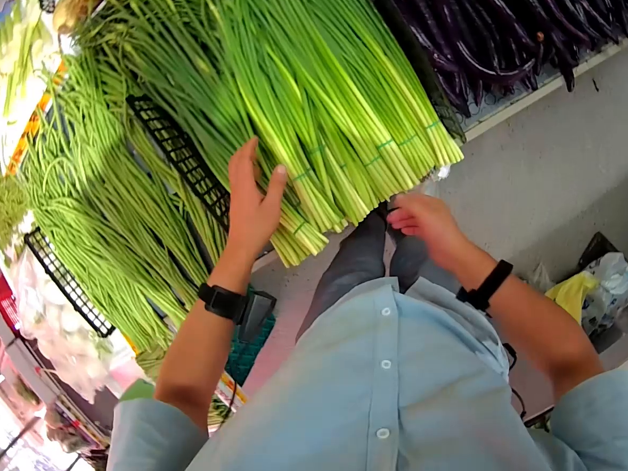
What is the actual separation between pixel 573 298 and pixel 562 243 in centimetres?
39.5

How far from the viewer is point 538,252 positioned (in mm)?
1230

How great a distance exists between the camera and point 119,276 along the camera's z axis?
703mm

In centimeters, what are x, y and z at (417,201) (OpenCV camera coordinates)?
(15.1, -5.0, 46.2)

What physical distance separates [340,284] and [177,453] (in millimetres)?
488

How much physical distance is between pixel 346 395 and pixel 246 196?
0.267 m

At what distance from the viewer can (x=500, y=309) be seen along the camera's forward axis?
0.359 m

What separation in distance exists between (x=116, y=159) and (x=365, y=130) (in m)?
0.494

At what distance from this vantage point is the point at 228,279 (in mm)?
411

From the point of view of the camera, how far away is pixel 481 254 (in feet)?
1.310

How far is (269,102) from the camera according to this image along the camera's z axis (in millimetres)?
476

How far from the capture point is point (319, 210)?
50.7 centimetres

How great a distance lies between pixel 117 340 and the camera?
886 millimetres

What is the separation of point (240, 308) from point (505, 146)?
1.256 m

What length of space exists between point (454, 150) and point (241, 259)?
0.378m

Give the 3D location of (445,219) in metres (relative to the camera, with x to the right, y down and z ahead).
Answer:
(0.183, -0.022, 0.434)

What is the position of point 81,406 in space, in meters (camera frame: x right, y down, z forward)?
(-1.406, 1.028, 1.408)

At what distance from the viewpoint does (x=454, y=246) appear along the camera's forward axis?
40.6 centimetres
